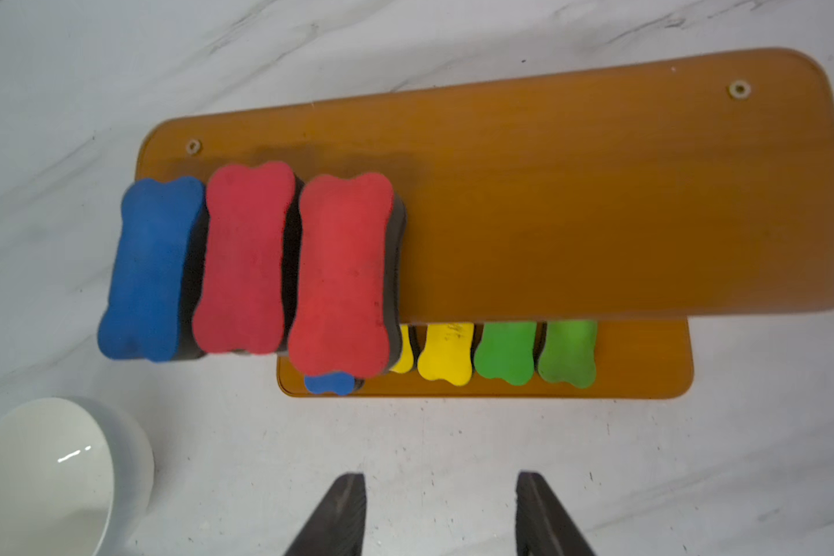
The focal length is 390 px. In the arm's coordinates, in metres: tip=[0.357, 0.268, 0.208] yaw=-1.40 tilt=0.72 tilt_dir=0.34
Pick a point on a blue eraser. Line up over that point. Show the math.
Blue eraser: at (158, 260)
Going straight down, the gripper lands at: (480, 419)
Error right in the image ≈ -0.119 m
Error up in the image ≈ 0.068 m
Image right, in the arm's axes = (cos(yaw), sin(yaw)) = (cos(-1.40), sin(-1.40)) = (0.170, -0.985)
Image up, in the arm's axes = (-sin(yaw), cos(yaw)) = (0.985, 0.170)
Move = error right × image right + error up × image up = -0.119 × (0.170, -0.985) + 0.068 × (0.985, 0.170) = (0.047, 0.129) m
New position = tip + move = (0.357, 0.268) + (0.047, 0.129) = (0.404, 0.397) m
Length of the move = √(0.047² + 0.129²) = 0.137 m
Lined up already (within 0.02 m)? 0.137 ≥ 0.02, so no
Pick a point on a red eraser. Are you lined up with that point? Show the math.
Red eraser: at (344, 337)
Going straight down, the gripper lands at: (480, 419)
Error right in the image ≈ -0.040 m
Error up in the image ≈ 0.039 m
Image right, in the arm's axes = (cos(yaw), sin(yaw)) = (cos(-1.40), sin(-1.40)) = (0.170, -0.985)
Image up, in the arm's axes = (-sin(yaw), cos(yaw)) = (0.985, 0.170)
Move = error right × image right + error up × image up = -0.040 × (0.170, -0.985) + 0.039 × (0.985, 0.170) = (0.032, 0.046) m
New position = tip + move = (0.357, 0.268) + (0.032, 0.046) = (0.389, 0.314) m
Length of the move = √(0.032² + 0.046²) = 0.056 m
Lined up (within 0.02 m)? 0.056 ≥ 0.02, so no
